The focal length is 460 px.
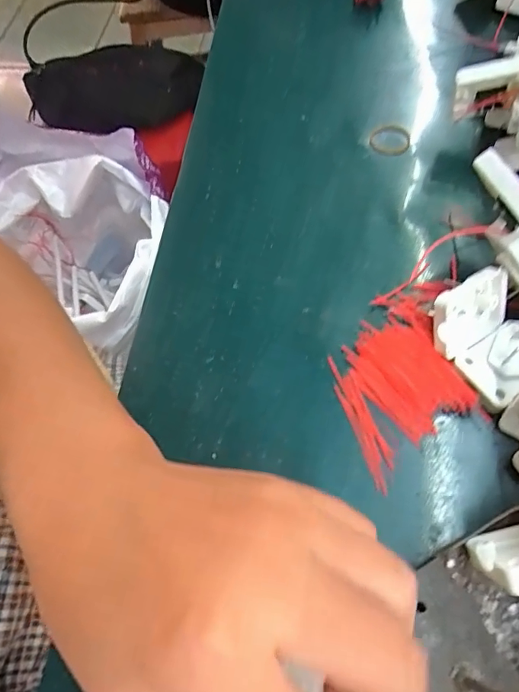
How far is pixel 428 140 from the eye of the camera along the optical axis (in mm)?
372

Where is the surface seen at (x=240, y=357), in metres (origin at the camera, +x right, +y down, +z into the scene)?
(-0.011, 0.007, 0.282)

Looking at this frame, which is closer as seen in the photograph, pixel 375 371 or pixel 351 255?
pixel 375 371

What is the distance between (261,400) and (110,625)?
15.9 centimetres

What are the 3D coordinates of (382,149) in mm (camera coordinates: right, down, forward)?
(96, -153, 360)

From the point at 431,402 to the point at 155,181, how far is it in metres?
0.40

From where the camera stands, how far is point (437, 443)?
0.25 metres

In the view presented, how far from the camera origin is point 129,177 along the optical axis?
21.52 inches

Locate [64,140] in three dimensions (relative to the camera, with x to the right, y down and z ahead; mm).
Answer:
(-252, -266, 607)

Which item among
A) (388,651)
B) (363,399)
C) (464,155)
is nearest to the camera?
(388,651)

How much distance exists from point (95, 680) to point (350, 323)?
0.706 ft

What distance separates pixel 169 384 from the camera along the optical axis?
0.911 feet

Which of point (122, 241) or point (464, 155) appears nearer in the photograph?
point (464, 155)

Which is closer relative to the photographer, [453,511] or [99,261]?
[453,511]

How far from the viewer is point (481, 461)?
245 millimetres

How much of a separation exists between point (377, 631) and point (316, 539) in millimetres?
29

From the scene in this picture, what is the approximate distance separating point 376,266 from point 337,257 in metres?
0.03

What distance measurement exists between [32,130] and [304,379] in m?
0.56

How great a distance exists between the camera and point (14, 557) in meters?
0.26

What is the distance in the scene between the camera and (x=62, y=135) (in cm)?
60.4

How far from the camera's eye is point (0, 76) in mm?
2219

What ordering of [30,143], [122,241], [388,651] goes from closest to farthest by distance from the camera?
[388,651] → [30,143] → [122,241]

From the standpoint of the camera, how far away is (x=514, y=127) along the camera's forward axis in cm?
30.0
